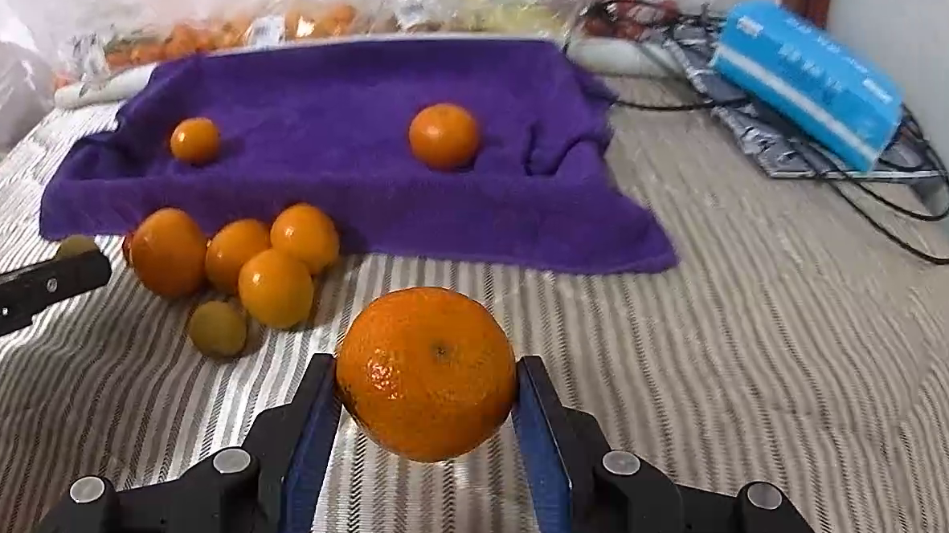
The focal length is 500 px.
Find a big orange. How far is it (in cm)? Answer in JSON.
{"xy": [423, 360], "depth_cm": 10.4}
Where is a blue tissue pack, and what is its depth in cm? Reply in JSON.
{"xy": [771, 52], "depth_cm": 27.9}
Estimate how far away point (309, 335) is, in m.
0.210
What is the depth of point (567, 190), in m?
0.215
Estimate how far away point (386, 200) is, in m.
0.231
